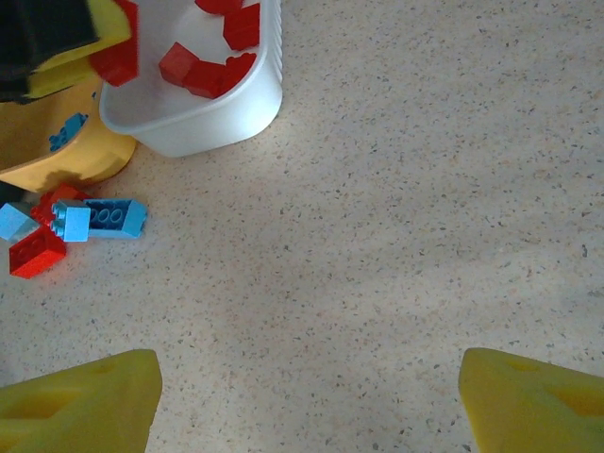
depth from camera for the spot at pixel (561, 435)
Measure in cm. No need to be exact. 6cm
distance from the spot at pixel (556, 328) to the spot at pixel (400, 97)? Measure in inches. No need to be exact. 8in
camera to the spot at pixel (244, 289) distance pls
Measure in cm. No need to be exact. 28cm
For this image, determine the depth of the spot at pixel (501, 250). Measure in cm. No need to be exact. 23cm
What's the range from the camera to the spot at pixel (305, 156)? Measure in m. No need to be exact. 0.31m
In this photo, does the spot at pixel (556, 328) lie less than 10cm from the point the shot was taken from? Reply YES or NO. NO
